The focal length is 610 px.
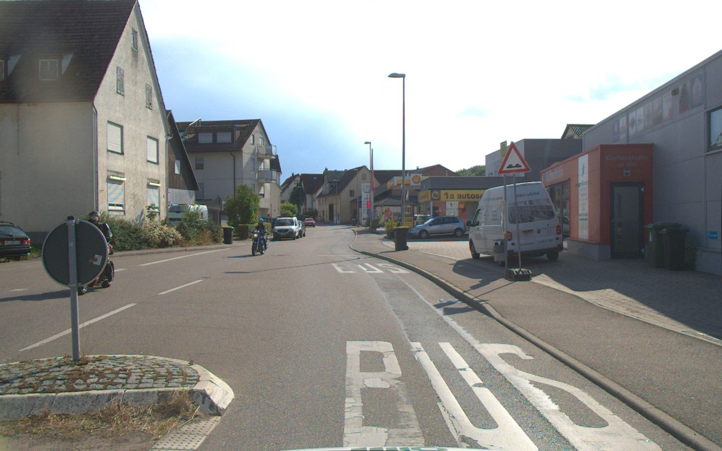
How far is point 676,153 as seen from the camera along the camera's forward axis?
1575 cm

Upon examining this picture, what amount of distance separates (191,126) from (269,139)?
10.0 metres

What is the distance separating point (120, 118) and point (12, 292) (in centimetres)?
1999

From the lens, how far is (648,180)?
681 inches

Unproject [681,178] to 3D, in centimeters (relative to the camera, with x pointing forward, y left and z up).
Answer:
(1543, -800, 105)

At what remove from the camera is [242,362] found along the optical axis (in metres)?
6.65

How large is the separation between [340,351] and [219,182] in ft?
204

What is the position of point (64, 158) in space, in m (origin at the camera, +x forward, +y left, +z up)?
(27.81, 13.88, 2.77)

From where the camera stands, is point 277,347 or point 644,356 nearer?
point 644,356

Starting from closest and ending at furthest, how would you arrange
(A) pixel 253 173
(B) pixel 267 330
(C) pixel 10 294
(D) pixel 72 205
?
1. (B) pixel 267 330
2. (C) pixel 10 294
3. (D) pixel 72 205
4. (A) pixel 253 173

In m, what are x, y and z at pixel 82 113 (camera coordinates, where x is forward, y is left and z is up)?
(28.18, 13.20, 4.79)

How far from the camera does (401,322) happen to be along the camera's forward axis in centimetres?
935

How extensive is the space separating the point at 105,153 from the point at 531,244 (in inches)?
831

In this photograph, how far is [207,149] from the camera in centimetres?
6642

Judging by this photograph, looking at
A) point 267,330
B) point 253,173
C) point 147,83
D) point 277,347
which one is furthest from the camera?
point 253,173

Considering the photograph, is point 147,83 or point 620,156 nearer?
point 620,156

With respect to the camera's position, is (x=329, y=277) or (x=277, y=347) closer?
(x=277, y=347)

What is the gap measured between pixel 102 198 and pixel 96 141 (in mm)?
2599

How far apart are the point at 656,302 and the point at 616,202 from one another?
7.58 m

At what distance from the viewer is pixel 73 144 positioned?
92.5 feet

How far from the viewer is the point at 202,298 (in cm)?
1210

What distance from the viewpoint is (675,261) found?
47.4ft

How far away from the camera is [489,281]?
14530 mm
